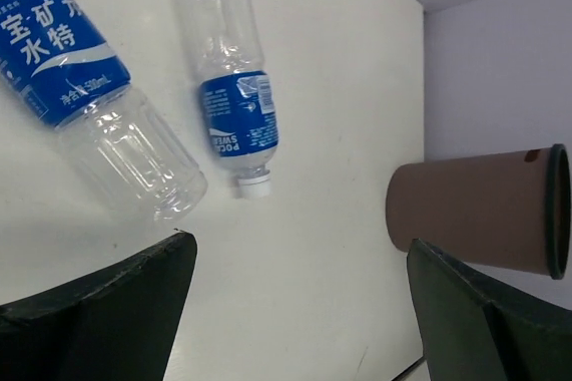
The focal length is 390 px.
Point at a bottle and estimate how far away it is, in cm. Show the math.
Position in the image: (53, 57)
Edges: (43, 122), (120, 61)
Span in the image = √((120 − 43)² + (122 − 61)²) = 98 px
True span ≈ 6.0 cm
Depth = focal length × true span / span in the image = 390 × 6.0 / 98 = 23.9 cm
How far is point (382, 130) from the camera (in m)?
0.65
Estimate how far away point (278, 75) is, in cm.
45.5
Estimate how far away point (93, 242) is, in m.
0.30
